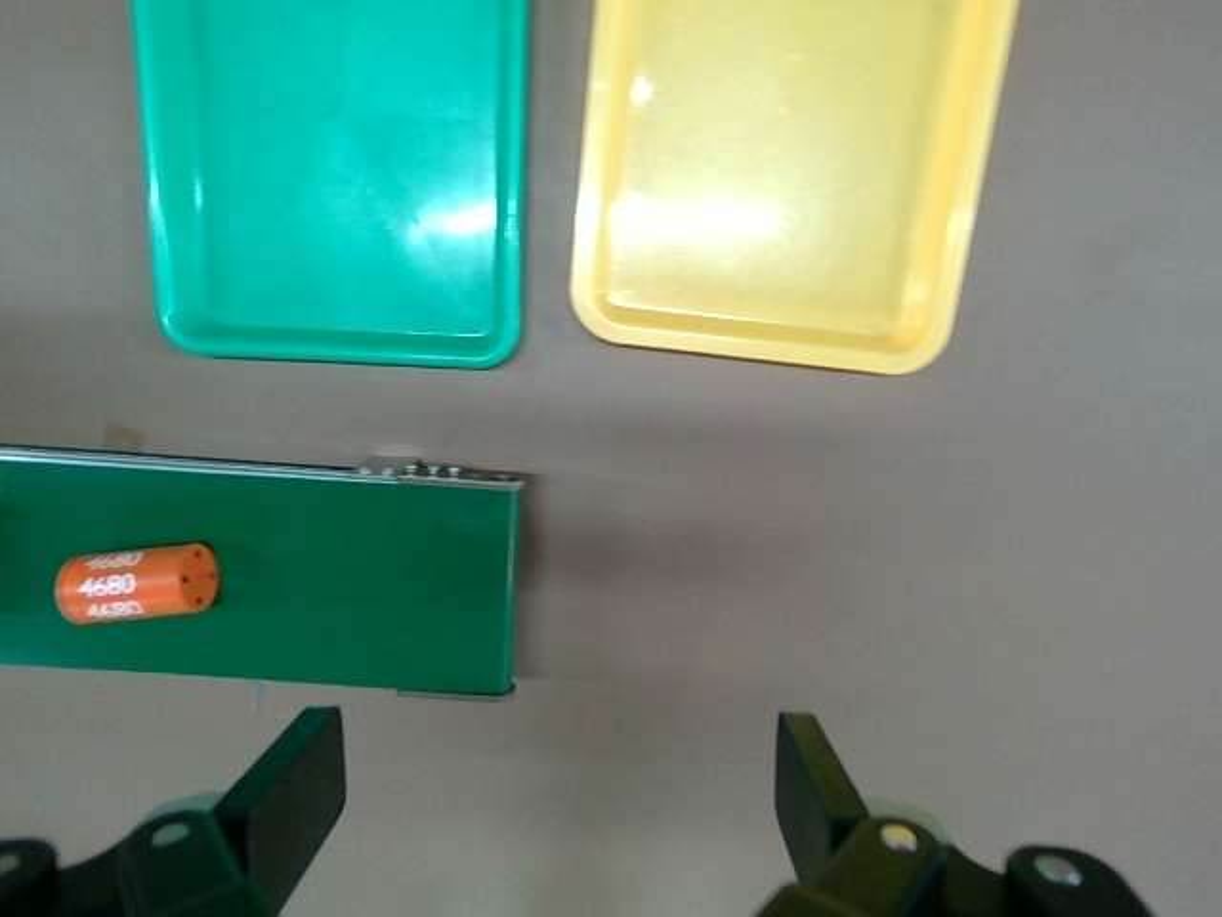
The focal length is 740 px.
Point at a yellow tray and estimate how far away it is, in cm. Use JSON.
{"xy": [783, 161], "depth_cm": 51.2}
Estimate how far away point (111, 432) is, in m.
0.550
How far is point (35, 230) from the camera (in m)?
0.520
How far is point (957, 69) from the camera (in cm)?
49.3
